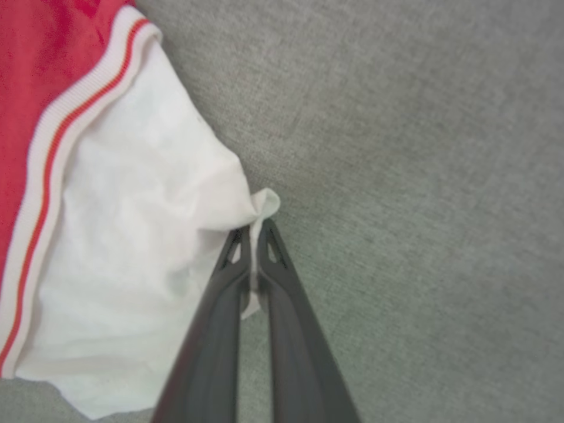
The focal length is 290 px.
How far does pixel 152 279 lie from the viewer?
0.348ft

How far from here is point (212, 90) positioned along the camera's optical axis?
0.100 m

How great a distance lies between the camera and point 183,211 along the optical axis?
10.3 centimetres

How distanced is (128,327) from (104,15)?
117 mm

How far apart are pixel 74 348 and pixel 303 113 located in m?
0.136

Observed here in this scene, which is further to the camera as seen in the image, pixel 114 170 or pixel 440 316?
pixel 440 316

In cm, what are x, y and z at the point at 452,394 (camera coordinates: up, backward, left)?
(-8.1, -13.1, -7.5)

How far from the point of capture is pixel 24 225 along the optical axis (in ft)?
0.323

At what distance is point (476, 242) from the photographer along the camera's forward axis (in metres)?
0.119

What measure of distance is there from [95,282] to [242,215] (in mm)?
67

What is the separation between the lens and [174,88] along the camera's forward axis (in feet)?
0.314

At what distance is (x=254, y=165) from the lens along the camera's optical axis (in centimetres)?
10.6

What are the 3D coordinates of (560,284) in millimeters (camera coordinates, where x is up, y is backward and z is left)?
(-30, -126, -115)

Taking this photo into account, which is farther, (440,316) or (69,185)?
(440,316)

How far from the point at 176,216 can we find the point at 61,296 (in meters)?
0.060

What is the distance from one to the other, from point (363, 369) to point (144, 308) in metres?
0.096

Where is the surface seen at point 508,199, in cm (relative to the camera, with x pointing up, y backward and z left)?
(0.5, -11.7, -8.7)

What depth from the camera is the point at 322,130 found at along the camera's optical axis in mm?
106

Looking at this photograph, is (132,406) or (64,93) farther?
(132,406)

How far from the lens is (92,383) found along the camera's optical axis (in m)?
0.115

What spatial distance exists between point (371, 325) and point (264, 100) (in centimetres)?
9.9
